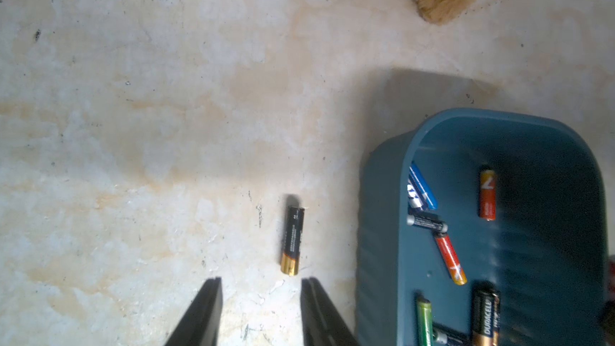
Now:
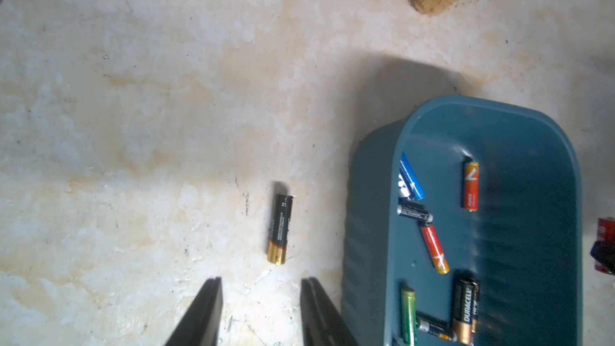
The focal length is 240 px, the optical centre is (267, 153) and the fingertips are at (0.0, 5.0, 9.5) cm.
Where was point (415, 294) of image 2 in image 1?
[432, 305]
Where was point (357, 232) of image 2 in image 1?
[369, 243]
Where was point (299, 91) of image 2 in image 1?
[308, 106]
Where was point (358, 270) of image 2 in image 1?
[370, 280]
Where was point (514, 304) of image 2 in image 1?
[537, 316]
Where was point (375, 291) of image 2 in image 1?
[387, 302]
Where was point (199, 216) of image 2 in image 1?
[215, 228]
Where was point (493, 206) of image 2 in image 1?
[512, 215]
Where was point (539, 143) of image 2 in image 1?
[557, 152]
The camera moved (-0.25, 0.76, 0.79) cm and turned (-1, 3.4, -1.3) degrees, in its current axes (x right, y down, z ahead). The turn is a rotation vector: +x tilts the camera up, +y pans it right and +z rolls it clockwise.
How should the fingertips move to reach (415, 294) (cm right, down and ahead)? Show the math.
In image 1: (432, 305)
Lens distortion: small
Without the rotation = (432, 305) rotated by (1, -3.4, 1.3) degrees = (407, 297)
Parallax in x = 407 - 415 = -8 px, too small to triangulate
Estimated depth ≈ 21.4 cm
Right of the camera ≈ 13.3 cm
Down from the camera ≈ 11.7 cm
From the fingertips = (right, down, depth) - fingertips = (13.3, 11.7, 21.4) - (0.0, 5.0, 9.5) = (13.3, 6.7, 11.9) cm
Would closing now pinch that exact spot? no
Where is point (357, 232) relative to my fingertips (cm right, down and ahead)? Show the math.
In image 1: (369, 243)
Lens distortion: small
Without the rotation = (369, 243) rotated by (1, -3.4, 1.3) degrees = (350, 238)
Parallax in x = 350 - 357 = -7 px, too small to triangulate
Estimated depth ≈ 18.4 cm
Right of the camera ≈ 7.0 cm
Down from the camera ≈ 5.7 cm
From the fingertips = (right, down, depth) - fingertips = (7.0, 5.7, 18.4) - (0.0, 5.0, 9.5) = (7.0, 0.7, 8.9) cm
Would closing now pinch that exact spot? no
